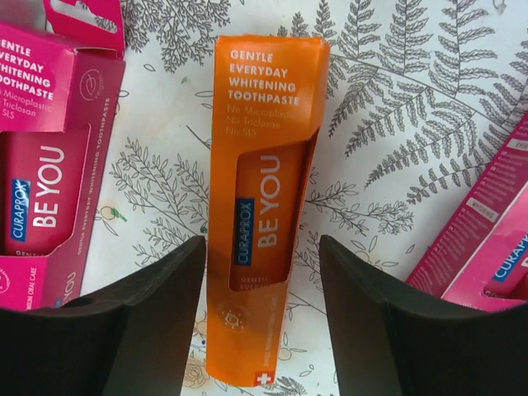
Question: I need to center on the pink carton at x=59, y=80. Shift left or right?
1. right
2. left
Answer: 2. left

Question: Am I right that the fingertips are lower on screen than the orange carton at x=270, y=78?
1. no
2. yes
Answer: 2. yes

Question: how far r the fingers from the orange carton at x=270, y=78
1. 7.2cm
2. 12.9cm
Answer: 1. 7.2cm

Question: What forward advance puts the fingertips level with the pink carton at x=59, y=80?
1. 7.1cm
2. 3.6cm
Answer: 2. 3.6cm

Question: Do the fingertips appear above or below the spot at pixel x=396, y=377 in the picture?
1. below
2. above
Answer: 2. above

